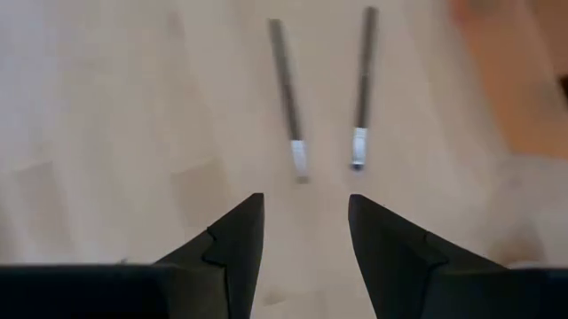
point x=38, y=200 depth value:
0.246 m
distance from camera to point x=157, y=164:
0.245 m
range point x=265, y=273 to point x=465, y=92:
0.228 m
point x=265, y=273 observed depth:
0.242 m
